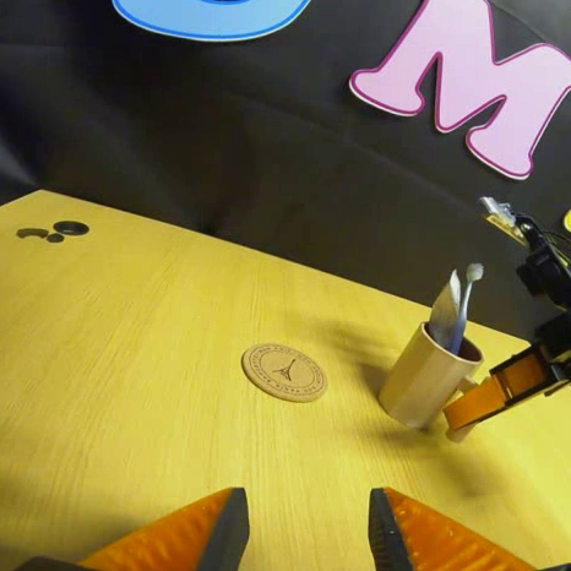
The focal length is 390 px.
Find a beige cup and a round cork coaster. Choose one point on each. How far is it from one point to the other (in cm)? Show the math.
Beige cup: at (430, 374), depth ≈ 36.5 cm
Round cork coaster: at (283, 370), depth ≈ 39.5 cm
Offset in the image plane ≈ 14.4 cm
Depth offset = 39.5 - 36.5 = 3.0 cm
Distance = sqrt(offset in the image plane^2 + depth offset^2) = sqrt(14.4^2 + 3.0^2) = 14.7 cm
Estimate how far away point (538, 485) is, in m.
0.365
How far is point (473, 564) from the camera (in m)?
0.089
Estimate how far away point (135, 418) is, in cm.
26.3
